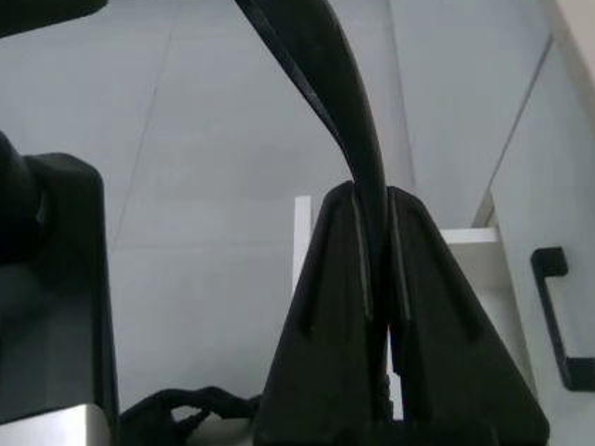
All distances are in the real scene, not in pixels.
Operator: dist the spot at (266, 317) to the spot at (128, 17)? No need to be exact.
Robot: It comes to 1336 mm.
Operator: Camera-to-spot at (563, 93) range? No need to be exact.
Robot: It's 290 mm away.
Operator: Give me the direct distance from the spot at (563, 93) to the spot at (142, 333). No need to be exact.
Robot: Straight line: 1066 mm.
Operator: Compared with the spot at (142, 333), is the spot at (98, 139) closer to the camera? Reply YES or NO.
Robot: NO.
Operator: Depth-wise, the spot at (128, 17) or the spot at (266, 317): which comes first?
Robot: The spot at (266, 317), by the look of it.
